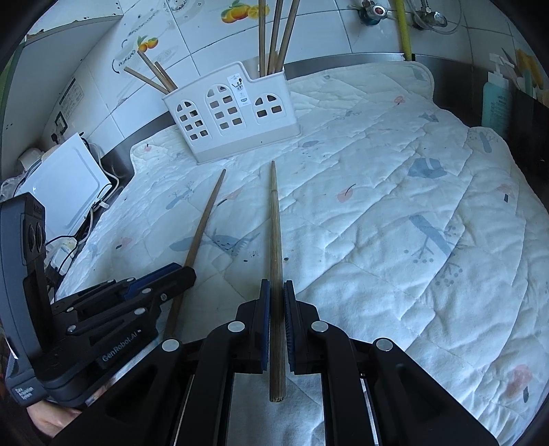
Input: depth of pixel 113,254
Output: 9.7in.
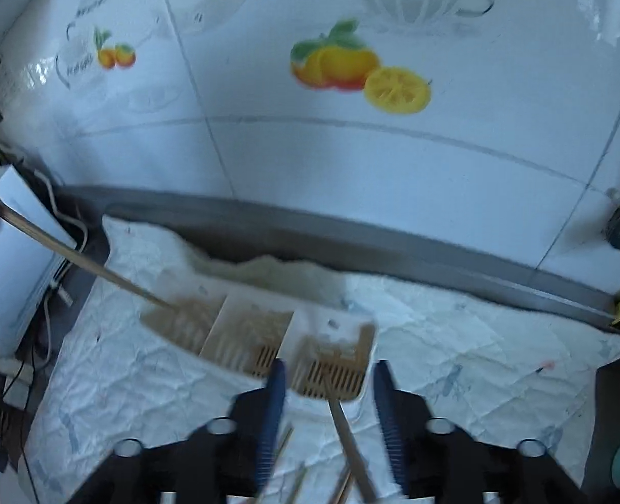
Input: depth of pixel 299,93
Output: 8.6in.
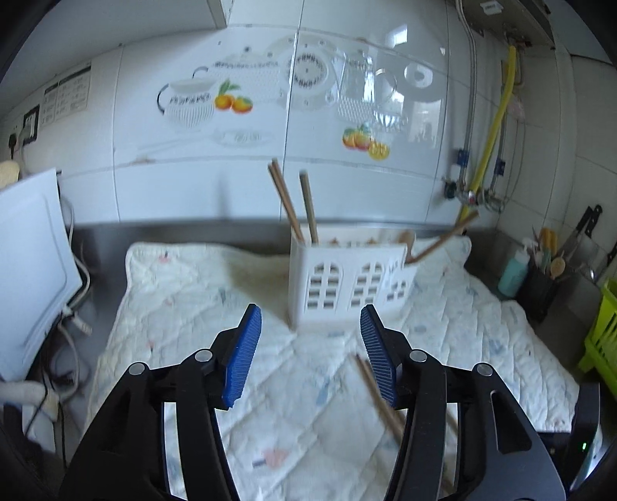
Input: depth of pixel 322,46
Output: 11.8in.
